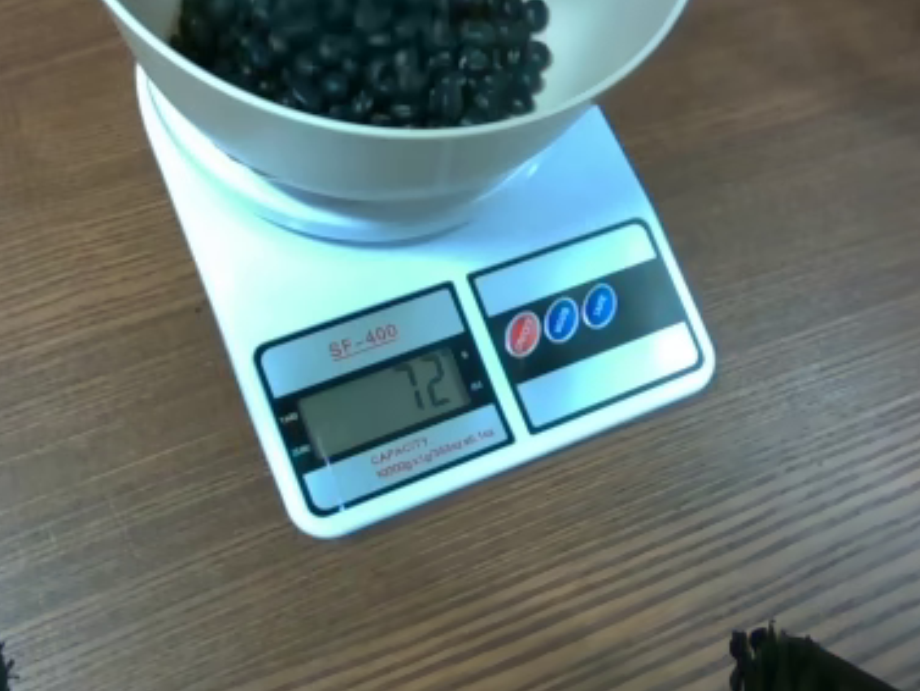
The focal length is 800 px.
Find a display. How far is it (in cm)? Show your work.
Pixel: (408, 391)
Opposite edges: (309, 431), (459, 373)
Size in the image = sqrt((459 - 309)^2 + (431 - 373)^2) = 161 px
True size: about 5.1 cm
Depth = focal length * true size / size in the image = 800 * 5.1 / 161 = 25.3 cm
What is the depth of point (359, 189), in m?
0.204
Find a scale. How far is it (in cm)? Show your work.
Pixel: (442, 352)
Opposite edges: (215, 315), (622, 156)
Size in the image = sqrt((622 - 215)^2 + (315 - 156)^2) = 437 px
True size: about 15.0 cm
Depth = focal length * true size / size in the image = 800 * 15.0 / 437 = 27.5 cm
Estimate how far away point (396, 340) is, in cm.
24.9
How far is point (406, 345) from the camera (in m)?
0.250
